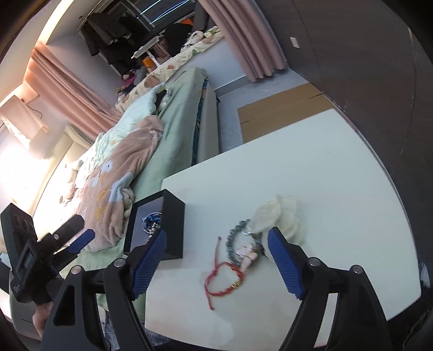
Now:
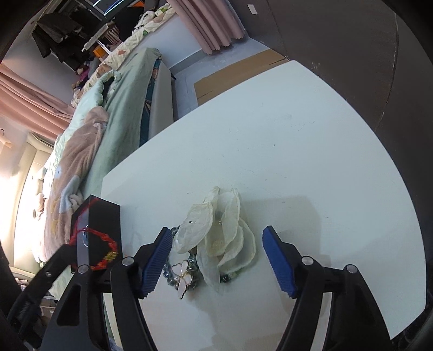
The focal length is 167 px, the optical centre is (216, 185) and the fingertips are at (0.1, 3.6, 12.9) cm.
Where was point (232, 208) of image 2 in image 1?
[289, 208]
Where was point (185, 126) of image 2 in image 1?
[247, 150]
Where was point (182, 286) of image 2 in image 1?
[247, 262]
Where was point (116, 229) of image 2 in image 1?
[181, 222]
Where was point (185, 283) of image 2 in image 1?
[249, 259]
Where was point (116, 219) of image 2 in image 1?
[181, 213]
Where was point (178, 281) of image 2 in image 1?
[242, 258]
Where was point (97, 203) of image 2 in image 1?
[170, 197]
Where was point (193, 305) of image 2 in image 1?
[254, 277]
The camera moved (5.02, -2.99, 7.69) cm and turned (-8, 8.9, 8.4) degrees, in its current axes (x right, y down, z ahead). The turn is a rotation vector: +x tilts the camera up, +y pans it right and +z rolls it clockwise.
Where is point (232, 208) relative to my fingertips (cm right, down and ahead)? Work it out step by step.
Same point in image 1: (289, 208)
Lens distortion: small
Without the rotation = (289, 208) rotated by (8, -8.9, -8.4) degrees = (260, 176)
Parallax in y = 176 - 208 = -32 px
Pixels from centre = 176 - 185 = -9 px
Depth = (focal length × move down - pixels from centre × move ahead) / parallax = (167 × (-2.99) - (-9) × 7.69) / (-32) = (-499.33 - (-69.21)) / (-32) = -430.12 / (-32) = 13.4 cm
Right of the camera = (x - centre x) × depth / focal length = (232 - 216) × 13.4 / 167 = 1.3 cm
Down from the camera = (y - centre y) × depth / focal length = (208 - 185) × 13.4 / 167 = 1.8 cm
Offset = (right, down, depth) - fingertips = (1.3, 1.8, 13.4) - (0.1, 3.6, 12.9) = (1.2, -1.8, 0.5) cm
If I closed now, would that point be between the fingertips? maybe
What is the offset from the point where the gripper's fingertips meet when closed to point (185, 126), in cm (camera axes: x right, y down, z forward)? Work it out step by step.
Same point in image 1: (247, 150)
Lens distortion: too large to triangulate
Depth by eye ≈ 23.3 cm
Right of the camera ≈ -4.6 cm
Down from the camera ≈ -8.7 cm
Offset = (right, down, depth) - fingertips = (-4.6, -8.7, 23.3) - (0.1, 3.6, 12.9) = (-4.7, -12.3, 10.4) cm
If I closed now, would that point be between the fingertips? no
